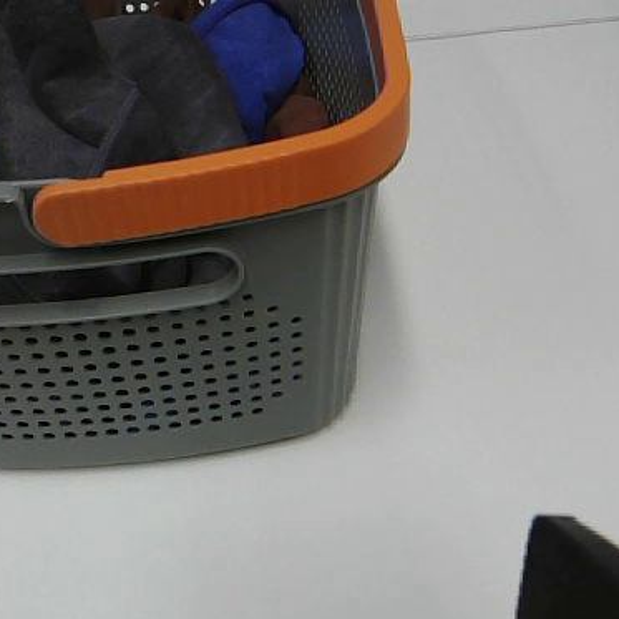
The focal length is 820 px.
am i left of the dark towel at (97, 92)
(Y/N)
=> N.
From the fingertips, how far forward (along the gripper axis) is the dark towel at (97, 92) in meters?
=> 0.417
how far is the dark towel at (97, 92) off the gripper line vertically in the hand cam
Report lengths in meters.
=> up by 0.049
